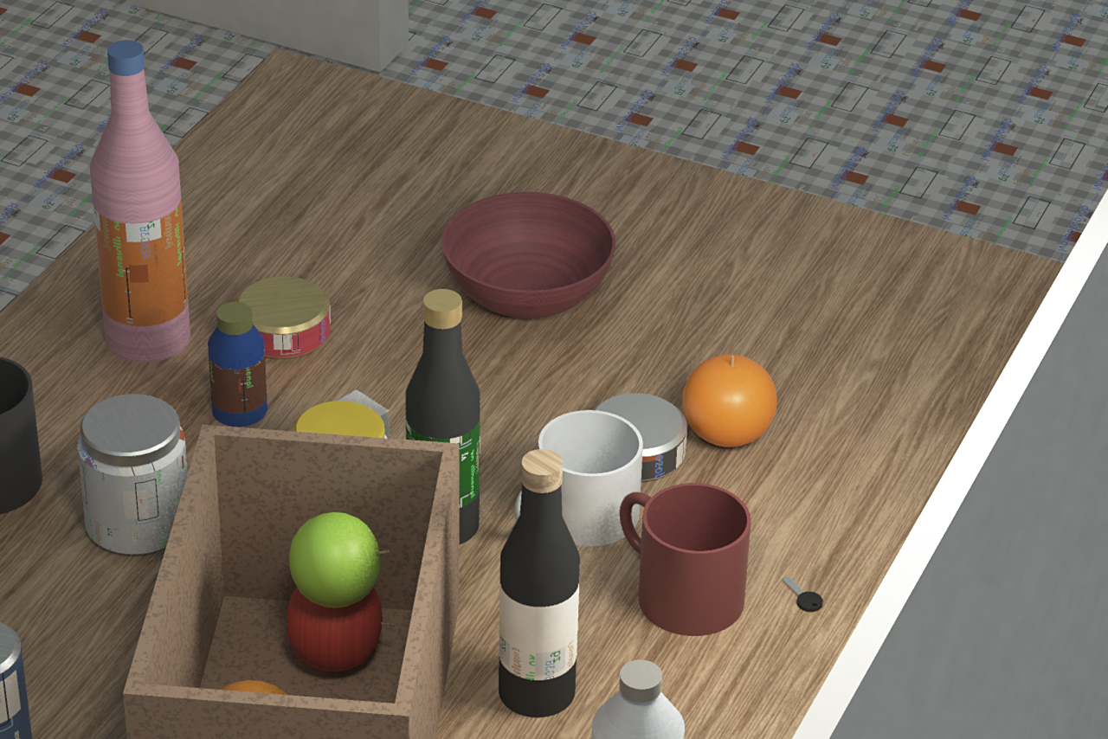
**Question:** would the mug located at (690, 556) be more than 0.14m across
**Answer:** No

